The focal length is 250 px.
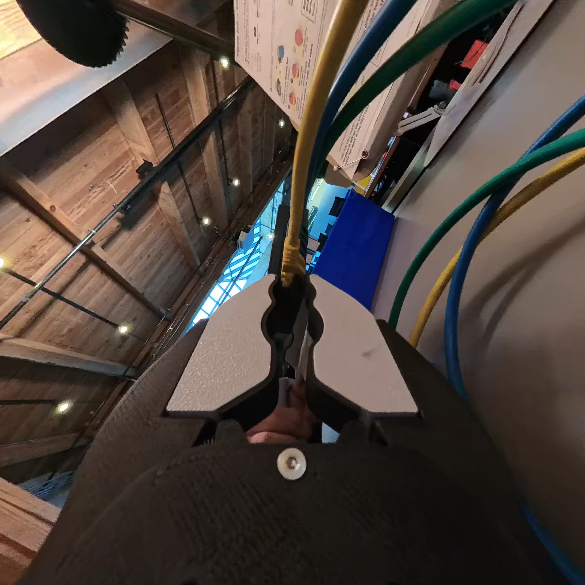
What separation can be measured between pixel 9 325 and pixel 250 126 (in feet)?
15.865

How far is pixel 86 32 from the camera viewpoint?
2.838 feet

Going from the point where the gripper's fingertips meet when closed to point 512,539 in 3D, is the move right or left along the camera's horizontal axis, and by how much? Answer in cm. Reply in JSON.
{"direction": "right", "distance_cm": 3.9}

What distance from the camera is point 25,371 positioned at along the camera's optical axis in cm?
297.9

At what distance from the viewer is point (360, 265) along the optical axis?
40.3cm

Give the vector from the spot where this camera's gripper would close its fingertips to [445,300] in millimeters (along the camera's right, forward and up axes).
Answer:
(117, 44, -14)

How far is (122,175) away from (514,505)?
3.989m

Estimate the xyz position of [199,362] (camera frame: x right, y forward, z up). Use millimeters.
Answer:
(-29, 76, -22)

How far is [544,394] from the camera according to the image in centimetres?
9.4

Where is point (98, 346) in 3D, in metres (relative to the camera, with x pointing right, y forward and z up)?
(-3.146, 3.982, -0.882)

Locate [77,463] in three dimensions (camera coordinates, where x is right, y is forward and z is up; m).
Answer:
(-3.728, 4.256, -2.962)

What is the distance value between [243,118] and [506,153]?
19.001ft

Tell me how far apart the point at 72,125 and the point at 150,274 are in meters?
2.487

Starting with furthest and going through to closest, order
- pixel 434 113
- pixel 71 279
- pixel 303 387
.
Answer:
pixel 71 279 > pixel 434 113 > pixel 303 387

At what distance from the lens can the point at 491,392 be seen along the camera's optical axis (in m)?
0.115

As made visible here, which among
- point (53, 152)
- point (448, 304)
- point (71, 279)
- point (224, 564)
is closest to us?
point (224, 564)

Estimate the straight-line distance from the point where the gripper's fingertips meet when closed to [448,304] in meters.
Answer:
0.085

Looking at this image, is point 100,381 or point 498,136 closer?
point 498,136

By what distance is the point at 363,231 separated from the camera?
17.33 inches

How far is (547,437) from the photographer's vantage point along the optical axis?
0.087 meters

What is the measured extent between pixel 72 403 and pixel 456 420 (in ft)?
18.268

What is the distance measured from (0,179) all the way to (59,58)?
131.0 cm

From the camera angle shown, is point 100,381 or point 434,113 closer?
point 434,113

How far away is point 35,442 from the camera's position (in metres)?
3.519

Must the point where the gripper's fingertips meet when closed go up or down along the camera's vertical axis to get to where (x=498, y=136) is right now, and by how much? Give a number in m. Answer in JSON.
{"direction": "up", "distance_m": 0.135}

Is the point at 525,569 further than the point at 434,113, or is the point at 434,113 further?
the point at 434,113

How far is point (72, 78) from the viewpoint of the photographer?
135.4 centimetres
